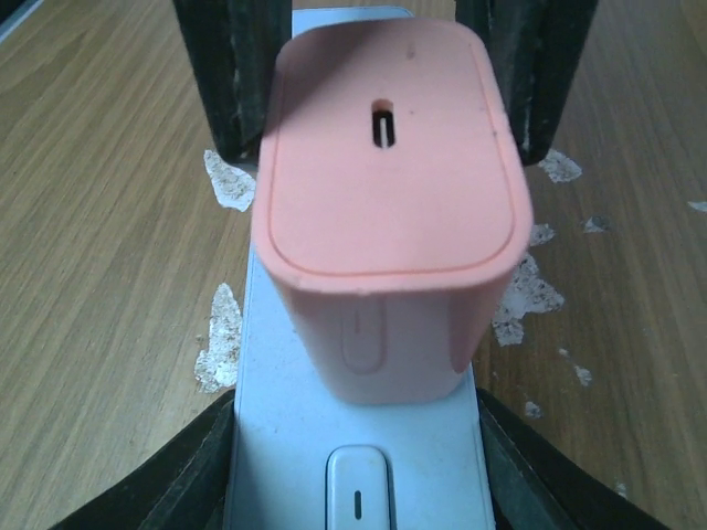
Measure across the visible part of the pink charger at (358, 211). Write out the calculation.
Actual span ≈ 2.7 cm
Edge pixels: (253, 215), (530, 206)
Span in the image = sqrt((530 - 253)^2 + (215 - 206)^2) = 277 px
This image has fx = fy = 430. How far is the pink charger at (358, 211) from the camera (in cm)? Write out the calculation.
Depth = focal length * actual span / span in the image = 430 * 2.7 / 277 = 4.2 cm
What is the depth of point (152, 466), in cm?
6.0
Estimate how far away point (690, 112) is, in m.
0.171
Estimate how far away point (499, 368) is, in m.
0.118
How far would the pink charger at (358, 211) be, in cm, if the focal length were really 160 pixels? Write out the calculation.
Depth = focal length * actual span / span in the image = 160 * 2.7 / 277 = 1.6 cm
